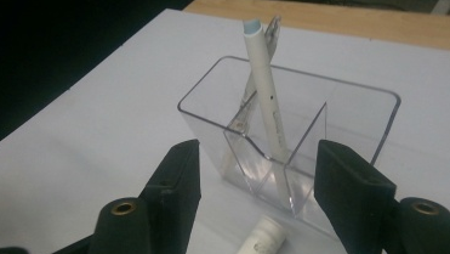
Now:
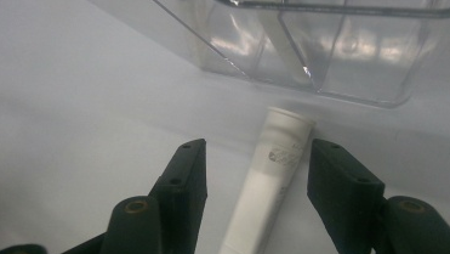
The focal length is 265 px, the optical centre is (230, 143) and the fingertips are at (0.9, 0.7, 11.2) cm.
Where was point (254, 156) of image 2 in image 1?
[243, 244]
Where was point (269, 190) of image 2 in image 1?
out of view
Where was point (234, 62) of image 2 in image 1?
[248, 180]
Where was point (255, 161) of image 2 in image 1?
[243, 247]
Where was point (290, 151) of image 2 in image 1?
[268, 247]
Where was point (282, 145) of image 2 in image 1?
[264, 241]
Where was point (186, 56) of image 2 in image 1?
[217, 166]
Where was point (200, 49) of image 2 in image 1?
[229, 165]
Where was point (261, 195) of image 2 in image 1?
out of view
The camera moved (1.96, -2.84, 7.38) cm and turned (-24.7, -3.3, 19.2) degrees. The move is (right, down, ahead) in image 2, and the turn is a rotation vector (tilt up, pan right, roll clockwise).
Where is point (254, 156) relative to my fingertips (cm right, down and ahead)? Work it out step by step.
Match in image 1: (243, 244)
Lens distortion: small
Corrected for the turn = (243, 244) rotated by (24.7, 3.3, -19.2) degrees = (269, 116)
Parallax in y = 116 − 156 = -40 px
Pixels from centre = 116 − 143 = -27 px
Depth = (focal length × move down − pixels from centre × move ahead) / parallax = (265 × (-2.84) − (-27) × 7.38) / (-40) = (-752.6 − (-199.26)) / (-40) = -553.34 / (-40) = 13.8 cm
Right of the camera = (x − centre x) × depth / focal length = (254 − 230) × 13.8 / 265 = 1.2 cm
Down from the camera = (y − centre y) × depth / focal length = (156 − 143) × 13.8 / 265 = 0.7 cm
Offset = (right, down, depth) − fingertips = (1.2, 0.7, 13.8) − (0.9, 0.7, 11.2) = (0.3, 0.0, 2.6) cm
If I closed now, would that point be between the fingertips? no
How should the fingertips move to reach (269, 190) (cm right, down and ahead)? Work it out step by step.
Match in image 1: out of view, so can't triangulate
Depth by eye ≈ 13.2 cm
Right of the camera = (x − centre x) × depth / focal length = (269 − 230) × 13.2 / 265 = 1.9 cm
Down from the camera = (y − centre y) × depth / focal length = (190 − 143) × 13.2 / 265 = 2.3 cm
Offset = (right, down, depth) − fingertips = (1.9, 2.3, 13.2) − (0.9, 0.7, 11.2) = (1.0, 1.6, 2.0) cm
If I closed now, would that point be between the fingertips? no
